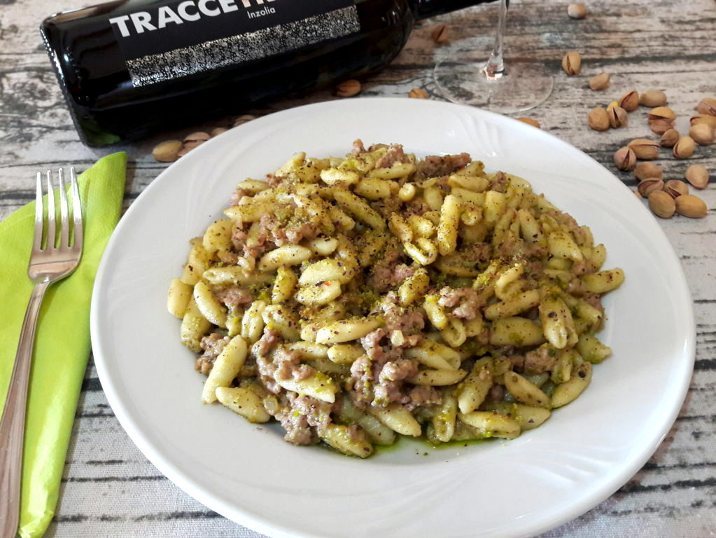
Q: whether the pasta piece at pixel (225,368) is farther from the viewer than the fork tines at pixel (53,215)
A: No.
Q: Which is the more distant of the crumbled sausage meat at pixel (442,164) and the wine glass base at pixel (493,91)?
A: The wine glass base is the farther one.
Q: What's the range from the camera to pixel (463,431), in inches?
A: About 17.3in.
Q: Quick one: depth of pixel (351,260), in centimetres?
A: Pixel (351,260) sits about 46.1cm away.
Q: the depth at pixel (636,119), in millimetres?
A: Pixel (636,119) sits about 605mm away.
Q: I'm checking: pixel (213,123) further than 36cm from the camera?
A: Yes.
